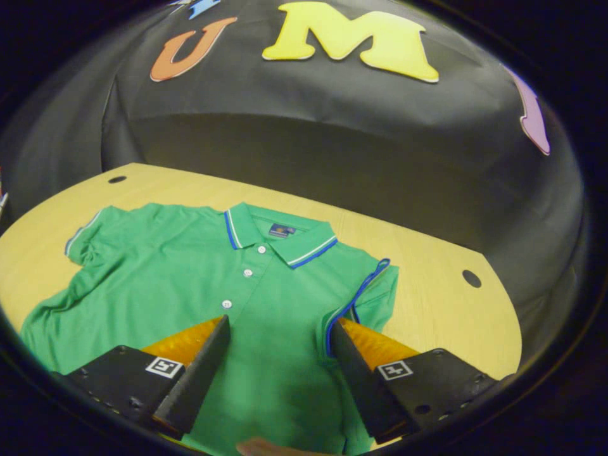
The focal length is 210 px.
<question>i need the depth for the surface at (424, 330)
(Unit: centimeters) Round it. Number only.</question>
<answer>18</answer>
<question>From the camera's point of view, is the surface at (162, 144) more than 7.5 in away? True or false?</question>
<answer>true</answer>
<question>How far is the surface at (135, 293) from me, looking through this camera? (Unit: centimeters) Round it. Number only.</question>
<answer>14</answer>
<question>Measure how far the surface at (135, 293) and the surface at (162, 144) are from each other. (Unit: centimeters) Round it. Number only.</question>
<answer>48</answer>
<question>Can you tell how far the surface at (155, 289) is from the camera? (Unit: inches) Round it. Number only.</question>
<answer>6</answer>
